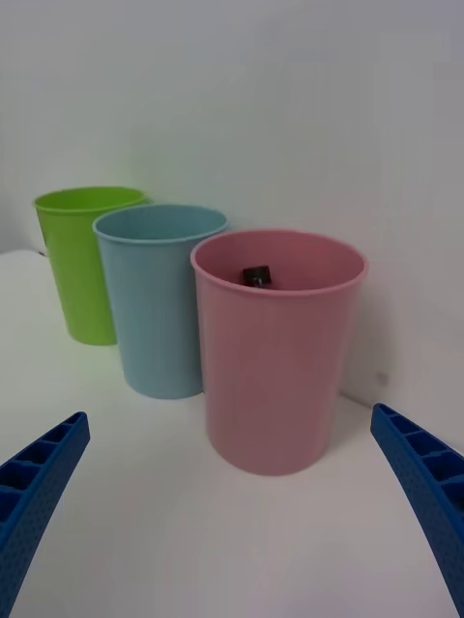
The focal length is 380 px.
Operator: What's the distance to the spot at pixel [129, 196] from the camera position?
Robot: 62.7 centimetres.
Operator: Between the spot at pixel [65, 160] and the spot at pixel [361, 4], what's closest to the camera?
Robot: The spot at pixel [361, 4].
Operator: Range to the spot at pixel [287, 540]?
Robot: 34.4 centimetres.
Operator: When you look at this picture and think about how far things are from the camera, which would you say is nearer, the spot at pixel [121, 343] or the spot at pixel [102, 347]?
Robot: The spot at pixel [121, 343].
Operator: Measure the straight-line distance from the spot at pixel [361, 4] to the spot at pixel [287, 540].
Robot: 49.0 centimetres.
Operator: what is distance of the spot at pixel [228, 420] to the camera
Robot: 39.1 centimetres.
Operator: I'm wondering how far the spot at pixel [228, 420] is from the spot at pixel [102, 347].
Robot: 30.9 centimetres.
